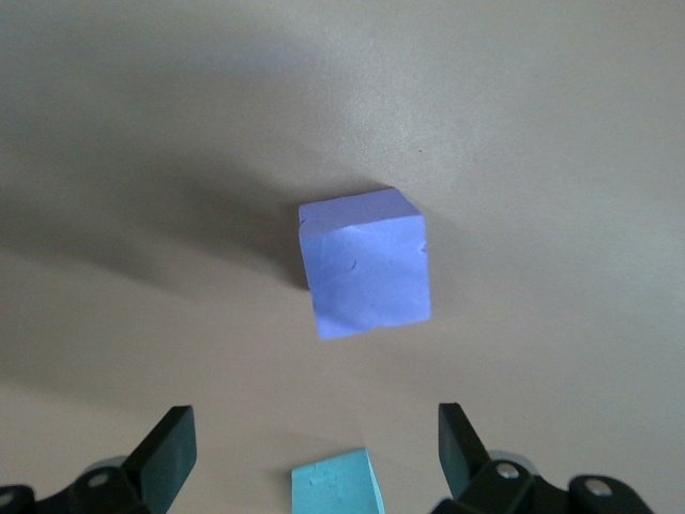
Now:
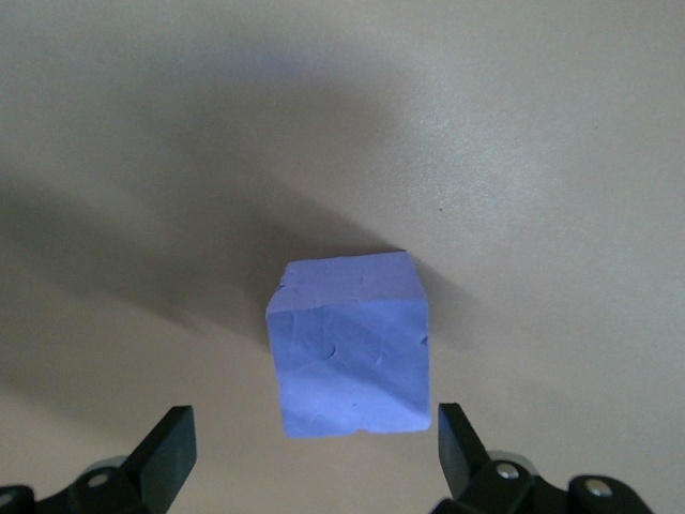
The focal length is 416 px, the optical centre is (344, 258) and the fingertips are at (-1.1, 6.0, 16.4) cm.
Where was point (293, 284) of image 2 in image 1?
[312, 218]
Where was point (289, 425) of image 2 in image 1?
[322, 329]
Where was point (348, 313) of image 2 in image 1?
[364, 231]
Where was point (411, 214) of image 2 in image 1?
[397, 157]
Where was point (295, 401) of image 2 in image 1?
[326, 308]
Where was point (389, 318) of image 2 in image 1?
[395, 232]
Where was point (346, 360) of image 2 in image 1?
[365, 270]
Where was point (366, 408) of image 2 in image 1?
[381, 308]
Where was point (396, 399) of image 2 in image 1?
[404, 298]
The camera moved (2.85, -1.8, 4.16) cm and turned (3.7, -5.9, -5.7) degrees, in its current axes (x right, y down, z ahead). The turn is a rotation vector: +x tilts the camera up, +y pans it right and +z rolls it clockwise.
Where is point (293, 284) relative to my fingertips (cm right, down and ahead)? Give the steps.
Same point in image 1: (312, 218)
Lens distortion: small
Corrected for the turn = (312, 218) rotated by (-3.7, 5.9, 5.7) degrees = (358, 244)
Parallax in x = 358 − 293 = 65 px
Pixels from centre = 358 − 344 = 14 px
Depth = (focal length × move right − pixels from centre × move ahead) ÷ parallax = (416 × 2.85 − 14 × 4.16) ÷ 65 = (1185.6 − 58.24) ÷ 65 = 1127.36 ÷ 65 = 17.3 cm
Right of the camera = (x − centre x) × depth ÷ focal length = (293 − 344) × 17.3 ÷ 416 = -2.1 cm
Down from the camera = (y − centre y) × depth ÷ focal length = (284 − 258) × 17.3 ÷ 416 = 1.1 cm
Offset = (right, down, depth) − fingertips = (-2.1, 1.1, 17.3) − (-1.1, 6.0, 16.4) = (-1.0, -4.9, 0.9) cm
Between the fingers? no
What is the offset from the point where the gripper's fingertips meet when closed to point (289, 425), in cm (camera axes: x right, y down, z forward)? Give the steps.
Same point in image 1: (322, 329)
Lens distortion: small
Corrected for the turn = (322, 329) rotated by (-3.7, 5.9, 5.7) degrees = (356, 356)
Parallax in y = 356 − 425 = -69 px
Pixels from centre = 356 − 258 = 98 px
Depth = (focal length × move down − pixels from centre × move ahead) ÷ parallax = (416 × (-1.8) − 98 × 4.16) ÷ (-69) = (-748.8 − 407.68) ÷ (-69) = -1156.48 ÷ (-69) = 16.8 cm
Right of the camera = (x − centre x) × depth ÷ focal length = (289 − 344) × 16.8 ÷ 416 = -2.2 cm
Down from the camera = (y − centre y) × depth ÷ focal length = (425 − 258) × 16.8 ÷ 416 = 6.7 cm
Offset = (right, down, depth) − fingertips = (-2.2, 6.7, 16.8) − (-1.1, 6.0, 16.4) = (-1.1, 0.7, 0.4) cm
Between the fingers? yes
